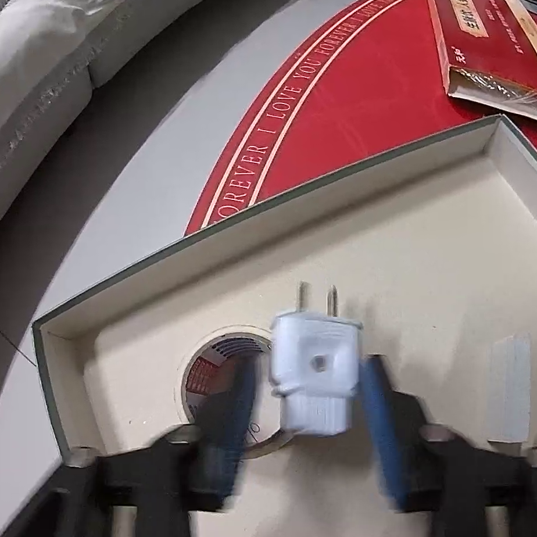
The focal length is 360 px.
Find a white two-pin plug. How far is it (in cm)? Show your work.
Location: (315, 373)
Edge pixels: (269, 358), (360, 364)
Apparent size = sqrt((360 - 269)**2 + (364 - 358)**2) = 91 px
Physical size ~ 2.9 cm
Distance from the camera = focal length * physical size / apparent size = 360 * 2.9 / 91 = 11.5 cm
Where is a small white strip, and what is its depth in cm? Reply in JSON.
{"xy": [509, 385], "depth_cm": 13.6}
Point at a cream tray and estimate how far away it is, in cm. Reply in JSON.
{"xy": [434, 251], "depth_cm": 18.1}
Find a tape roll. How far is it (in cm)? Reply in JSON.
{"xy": [204, 375], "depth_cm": 13.7}
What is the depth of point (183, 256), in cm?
16.0
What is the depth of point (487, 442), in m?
0.142
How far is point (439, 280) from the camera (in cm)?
17.4
